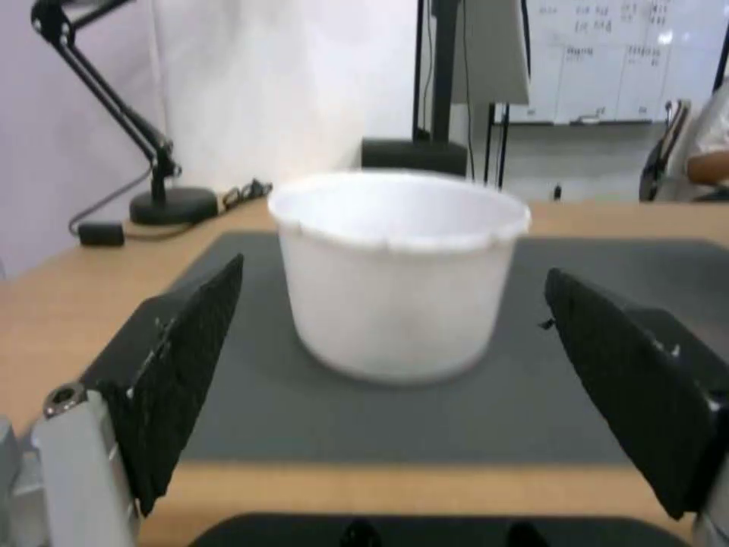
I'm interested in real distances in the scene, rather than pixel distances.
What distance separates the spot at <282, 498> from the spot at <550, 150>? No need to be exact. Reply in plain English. About 329 cm, straight-line.
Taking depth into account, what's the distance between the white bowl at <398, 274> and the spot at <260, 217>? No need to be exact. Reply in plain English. I get 50 cm.
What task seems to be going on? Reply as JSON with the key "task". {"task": "approaching a white container with the gripper, perhaps to grasp it"}
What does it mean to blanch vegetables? Boil briefly, then cool in ice water.
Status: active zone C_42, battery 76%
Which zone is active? C_42
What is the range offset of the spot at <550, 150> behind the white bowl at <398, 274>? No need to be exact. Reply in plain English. Around 272 cm, I think.
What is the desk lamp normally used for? It is used to light up a work area on a desk.
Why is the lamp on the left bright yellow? It isn't yellow; it's black.
